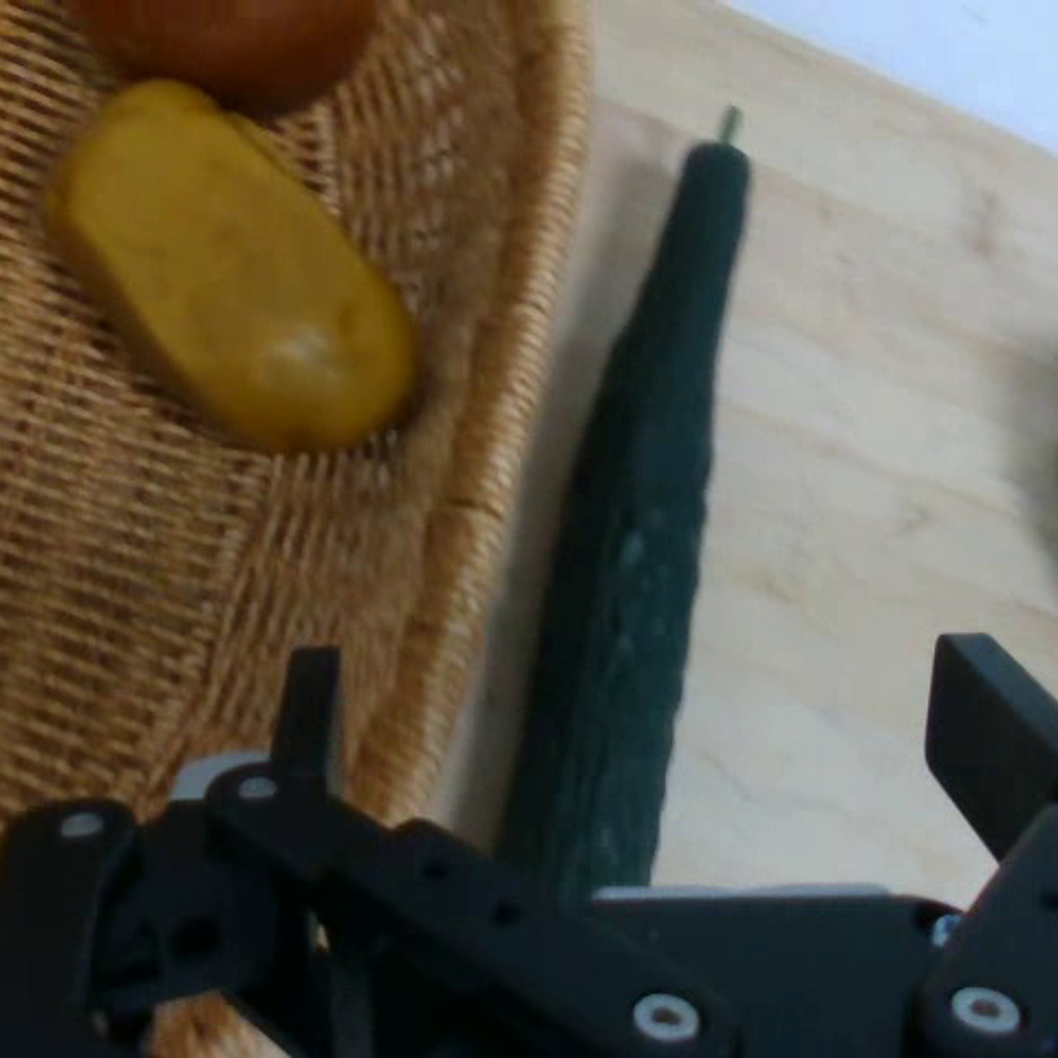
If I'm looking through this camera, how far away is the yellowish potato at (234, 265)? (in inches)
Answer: about 11.4 in
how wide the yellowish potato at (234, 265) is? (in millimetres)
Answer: about 53 mm
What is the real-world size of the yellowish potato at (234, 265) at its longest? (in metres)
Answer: about 0.093 m
